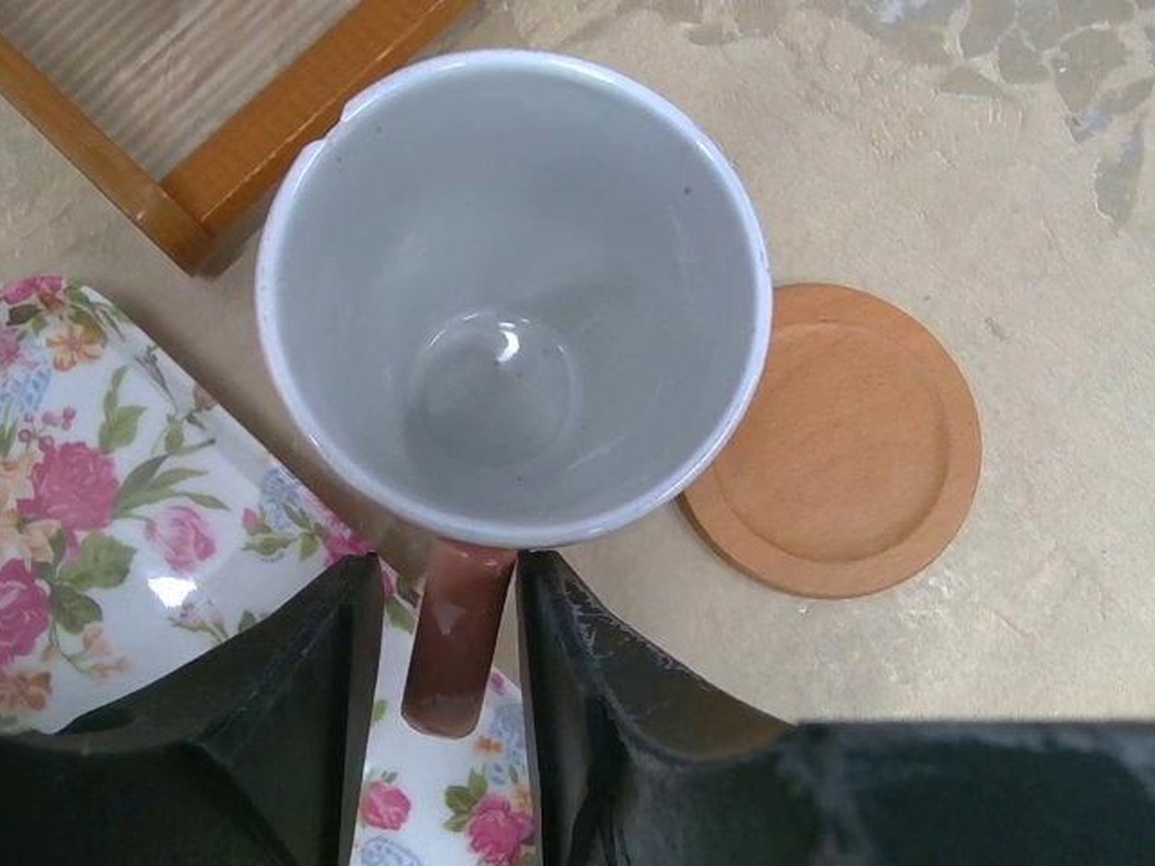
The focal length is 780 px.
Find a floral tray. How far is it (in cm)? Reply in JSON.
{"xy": [47, 527], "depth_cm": 21.2}
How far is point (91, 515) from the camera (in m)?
0.21
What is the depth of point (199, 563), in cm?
21.2
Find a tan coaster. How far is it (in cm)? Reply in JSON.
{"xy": [827, 500], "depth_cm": 21.7}
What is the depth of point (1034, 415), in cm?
22.7
